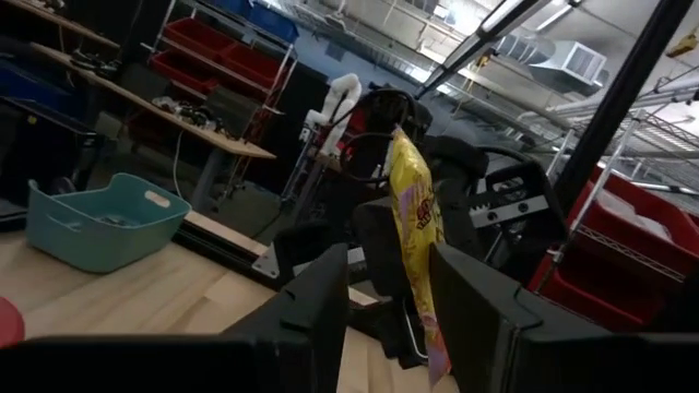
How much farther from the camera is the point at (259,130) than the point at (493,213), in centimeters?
317cm
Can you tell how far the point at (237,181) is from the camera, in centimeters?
362cm
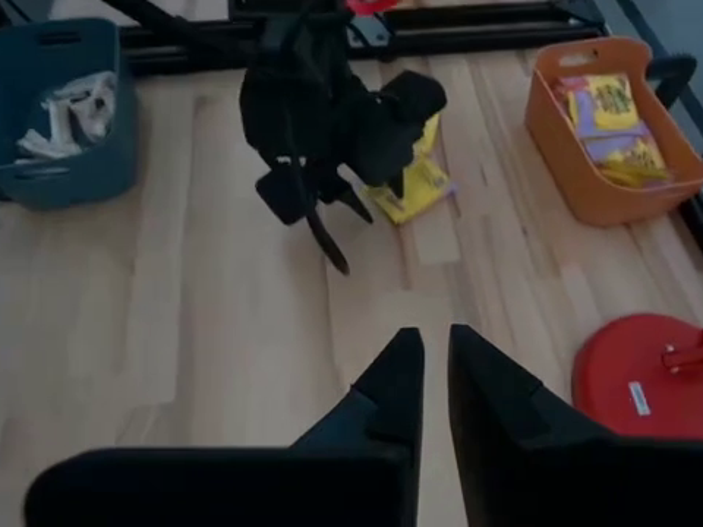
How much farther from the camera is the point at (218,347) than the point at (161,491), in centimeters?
39cm
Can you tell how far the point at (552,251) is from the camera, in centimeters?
47cm
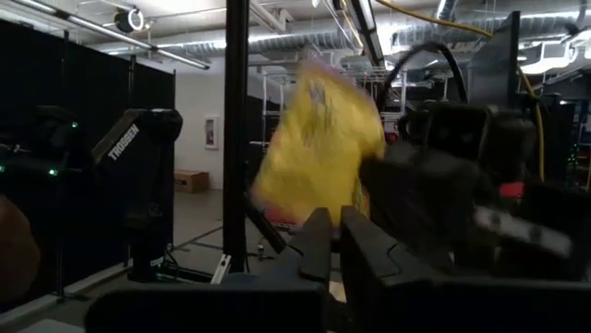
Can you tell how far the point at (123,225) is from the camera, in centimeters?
67cm
